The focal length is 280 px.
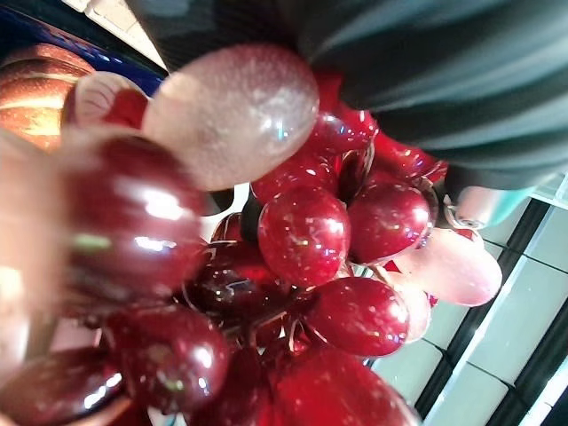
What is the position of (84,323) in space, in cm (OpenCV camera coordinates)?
(-4.9, 2.2, 6.8)

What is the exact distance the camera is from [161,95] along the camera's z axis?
0.220 ft

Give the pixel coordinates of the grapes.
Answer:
(302, 236)

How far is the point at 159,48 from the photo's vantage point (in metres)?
0.064

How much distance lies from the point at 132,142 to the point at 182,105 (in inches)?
0.61

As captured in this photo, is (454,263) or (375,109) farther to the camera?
(454,263)

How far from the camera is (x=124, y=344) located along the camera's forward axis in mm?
68

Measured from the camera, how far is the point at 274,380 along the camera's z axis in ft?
0.247

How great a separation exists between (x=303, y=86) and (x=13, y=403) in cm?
9.3

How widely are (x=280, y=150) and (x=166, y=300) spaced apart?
0.160 ft

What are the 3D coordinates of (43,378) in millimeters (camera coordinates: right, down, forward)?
(-55, 33, 63)

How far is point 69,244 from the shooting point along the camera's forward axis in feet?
0.197

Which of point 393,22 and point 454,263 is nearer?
point 393,22

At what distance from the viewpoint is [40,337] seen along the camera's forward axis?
0.228ft

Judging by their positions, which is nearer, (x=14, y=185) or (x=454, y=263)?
(x=14, y=185)

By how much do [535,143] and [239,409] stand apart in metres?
0.088

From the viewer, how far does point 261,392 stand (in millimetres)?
74

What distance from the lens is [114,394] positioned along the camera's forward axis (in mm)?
67
